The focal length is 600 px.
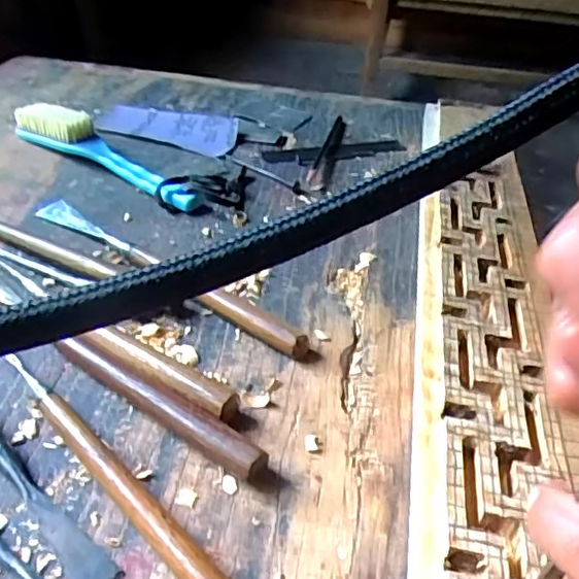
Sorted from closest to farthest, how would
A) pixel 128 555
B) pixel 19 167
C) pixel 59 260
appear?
pixel 128 555 < pixel 59 260 < pixel 19 167

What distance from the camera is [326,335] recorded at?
39.3 centimetres

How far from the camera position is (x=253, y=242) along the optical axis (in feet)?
1.567

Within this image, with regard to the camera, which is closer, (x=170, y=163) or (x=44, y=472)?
(x=44, y=472)

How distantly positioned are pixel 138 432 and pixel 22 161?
0.341 metres

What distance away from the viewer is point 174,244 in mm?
467

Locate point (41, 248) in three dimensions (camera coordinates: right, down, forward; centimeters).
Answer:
(-18.0, -3.0, 43.7)

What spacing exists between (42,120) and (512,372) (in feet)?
1.531

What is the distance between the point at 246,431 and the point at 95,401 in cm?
8.9

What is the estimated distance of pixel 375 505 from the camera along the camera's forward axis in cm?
29.8

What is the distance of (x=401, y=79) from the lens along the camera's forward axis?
2.273 meters

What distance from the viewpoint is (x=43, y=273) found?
0.424 m

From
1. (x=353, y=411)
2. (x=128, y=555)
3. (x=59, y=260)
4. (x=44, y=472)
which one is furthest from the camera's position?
(x=59, y=260)

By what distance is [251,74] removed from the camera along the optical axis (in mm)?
2398

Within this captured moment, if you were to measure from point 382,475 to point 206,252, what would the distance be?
0.735 ft

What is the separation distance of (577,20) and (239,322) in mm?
1842

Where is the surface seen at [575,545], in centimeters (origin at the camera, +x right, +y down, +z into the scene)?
(8.6, 7.7, 18.0)

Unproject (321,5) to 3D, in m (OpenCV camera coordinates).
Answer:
(0.142, -1.241, 2.625)

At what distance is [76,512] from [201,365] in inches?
4.40

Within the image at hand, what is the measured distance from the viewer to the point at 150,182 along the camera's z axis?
20.46 inches

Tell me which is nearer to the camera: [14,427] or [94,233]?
[14,427]

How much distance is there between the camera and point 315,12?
2714 mm

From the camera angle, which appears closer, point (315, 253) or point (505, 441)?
point (505, 441)
